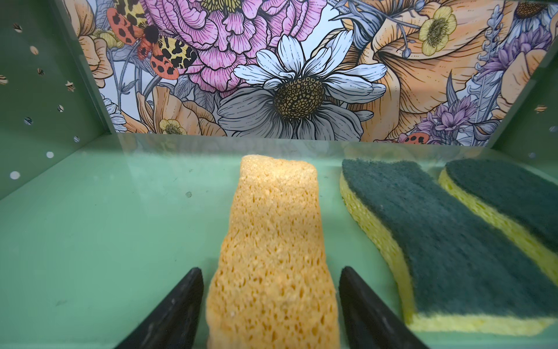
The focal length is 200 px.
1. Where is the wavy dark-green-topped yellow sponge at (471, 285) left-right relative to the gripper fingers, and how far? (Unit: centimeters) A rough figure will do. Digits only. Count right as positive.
+9
